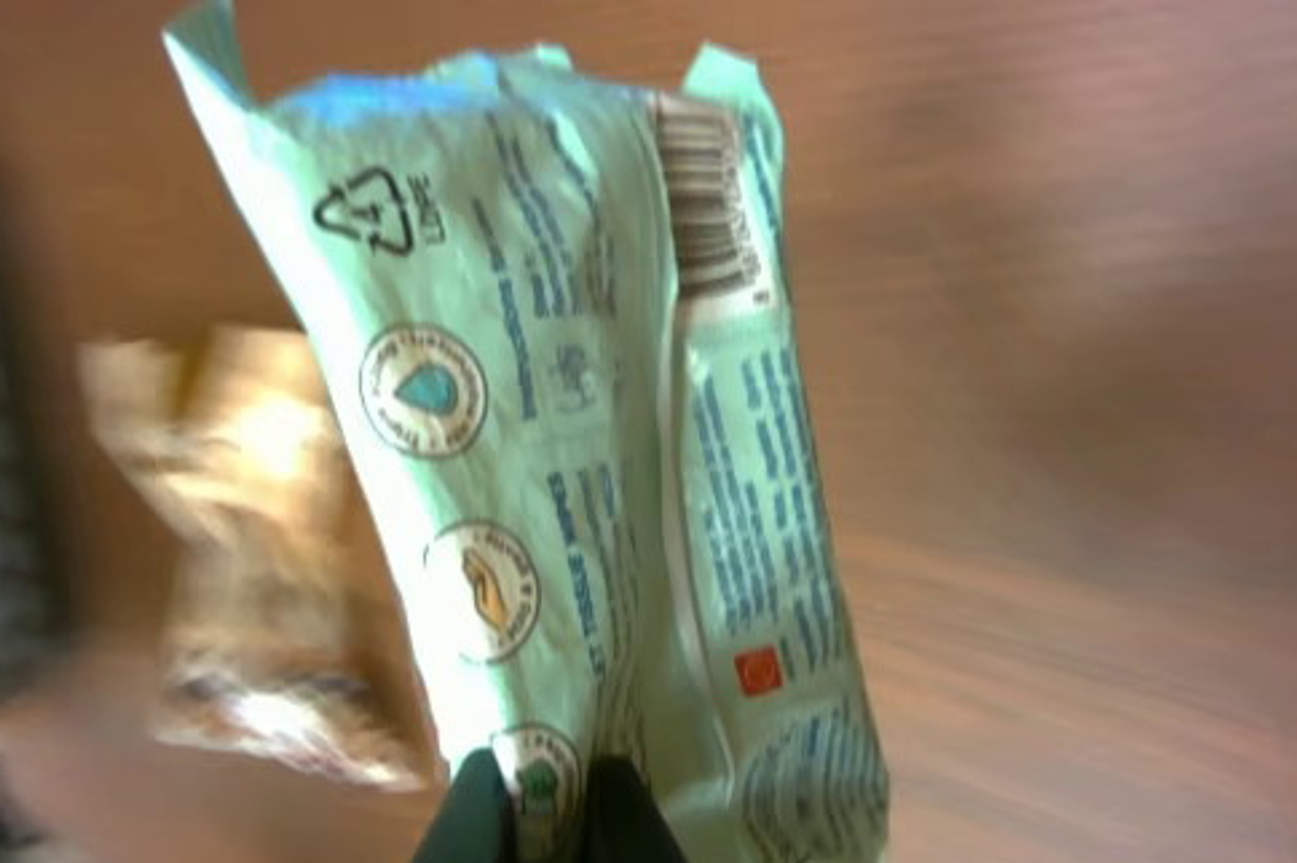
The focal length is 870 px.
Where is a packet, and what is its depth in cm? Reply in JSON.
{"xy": [218, 432], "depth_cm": 36.8}
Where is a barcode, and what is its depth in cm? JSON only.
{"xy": [695, 135], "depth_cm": 10.1}
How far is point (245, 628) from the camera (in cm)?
39.1
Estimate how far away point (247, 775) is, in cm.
51.8
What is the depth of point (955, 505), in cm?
23.9
